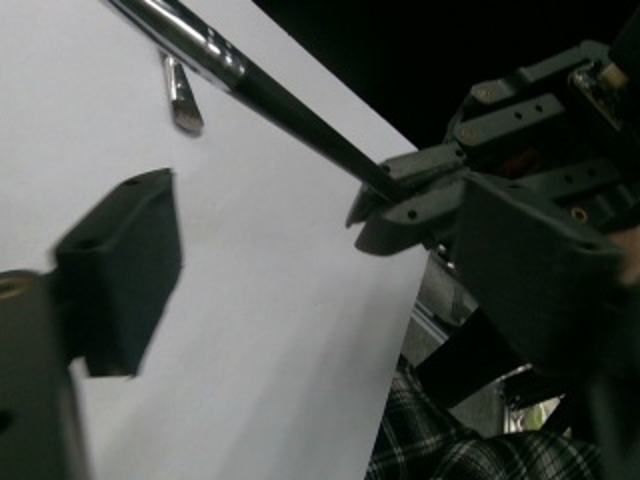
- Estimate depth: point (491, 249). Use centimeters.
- 9.8 centimeters.
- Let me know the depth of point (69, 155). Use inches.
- 8.7 inches.
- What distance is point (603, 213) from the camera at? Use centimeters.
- 15.1 centimeters.
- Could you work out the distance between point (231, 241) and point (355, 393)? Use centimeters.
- 11.3 centimeters.
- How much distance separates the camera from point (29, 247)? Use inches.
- 7.2 inches.
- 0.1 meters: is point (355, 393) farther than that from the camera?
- Yes.
